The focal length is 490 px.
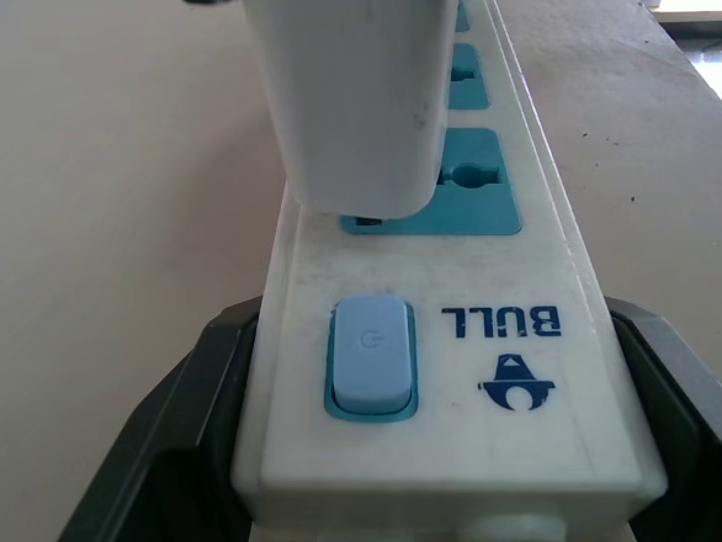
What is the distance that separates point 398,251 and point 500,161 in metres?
0.033

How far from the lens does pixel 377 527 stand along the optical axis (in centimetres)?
6.9

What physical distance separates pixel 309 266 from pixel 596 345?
4.8 centimetres

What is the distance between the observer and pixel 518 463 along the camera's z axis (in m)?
0.062

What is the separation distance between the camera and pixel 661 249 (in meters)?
0.126

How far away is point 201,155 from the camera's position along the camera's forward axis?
0.161 m

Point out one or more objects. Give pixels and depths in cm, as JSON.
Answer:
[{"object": "power strip", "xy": [442, 382], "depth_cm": 7.0}]

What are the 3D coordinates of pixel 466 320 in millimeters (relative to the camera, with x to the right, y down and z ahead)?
(17, 8, 76)

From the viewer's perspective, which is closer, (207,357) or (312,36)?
(312,36)

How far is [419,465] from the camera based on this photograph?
2.46 inches

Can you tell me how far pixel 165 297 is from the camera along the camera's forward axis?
123 millimetres

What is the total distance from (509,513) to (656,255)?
0.298 feet

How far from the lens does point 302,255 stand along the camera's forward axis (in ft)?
0.285

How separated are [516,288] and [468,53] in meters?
0.082

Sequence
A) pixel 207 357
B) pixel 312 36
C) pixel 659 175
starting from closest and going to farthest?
pixel 312 36
pixel 207 357
pixel 659 175

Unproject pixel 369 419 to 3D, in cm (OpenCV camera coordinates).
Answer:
(0.1, 2.0, 6.7)

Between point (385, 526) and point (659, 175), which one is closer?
point (385, 526)

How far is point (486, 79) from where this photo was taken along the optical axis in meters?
0.123
